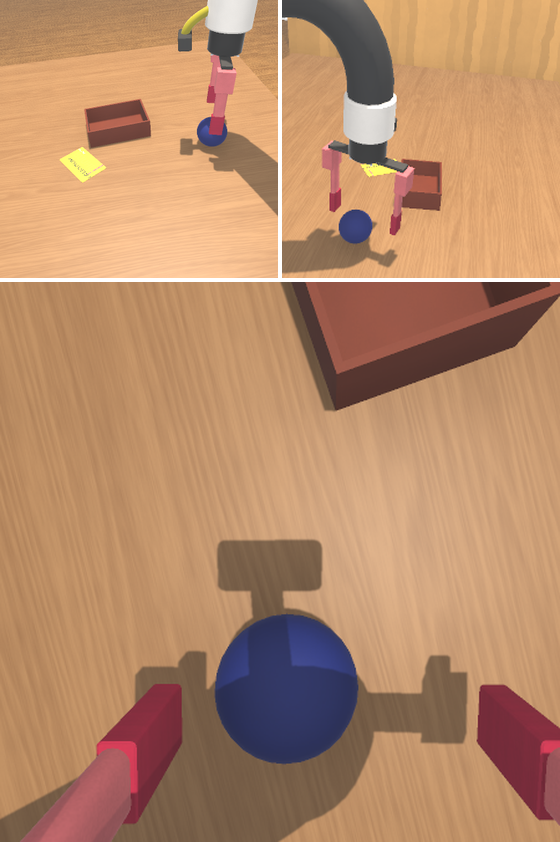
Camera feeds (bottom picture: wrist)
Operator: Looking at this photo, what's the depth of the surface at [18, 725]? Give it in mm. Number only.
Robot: 211
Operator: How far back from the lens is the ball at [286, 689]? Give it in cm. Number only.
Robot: 13.6
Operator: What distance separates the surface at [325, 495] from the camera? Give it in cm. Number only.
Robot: 18.9
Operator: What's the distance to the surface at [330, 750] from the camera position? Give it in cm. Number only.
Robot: 19.1
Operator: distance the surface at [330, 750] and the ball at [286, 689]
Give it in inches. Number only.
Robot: 3.0
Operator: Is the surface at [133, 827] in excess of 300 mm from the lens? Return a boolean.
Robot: False
